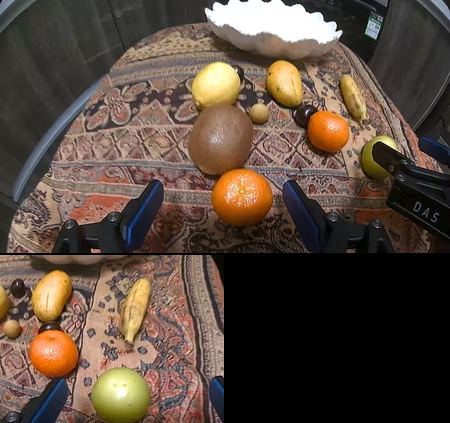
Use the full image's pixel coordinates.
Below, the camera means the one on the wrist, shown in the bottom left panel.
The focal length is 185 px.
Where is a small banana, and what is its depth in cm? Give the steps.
Location: (135, 309)
Edges: (122, 305), (145, 314)
Apparent size = √((145 − 122)² + (314 − 305)²) = 25 px
True size ≈ 2.7 cm
Distance = focal length × true size / apparent size = 185 × 2.7 / 25 = 20.0 cm
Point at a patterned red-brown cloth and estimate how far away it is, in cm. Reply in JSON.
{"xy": [180, 305], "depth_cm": 24.1}
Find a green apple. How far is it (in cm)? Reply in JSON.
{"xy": [121, 396], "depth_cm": 12.8}
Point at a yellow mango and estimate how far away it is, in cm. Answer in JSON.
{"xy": [51, 295], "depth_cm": 20.4}
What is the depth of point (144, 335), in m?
0.207
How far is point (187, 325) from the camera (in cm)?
21.9
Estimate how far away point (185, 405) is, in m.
0.159
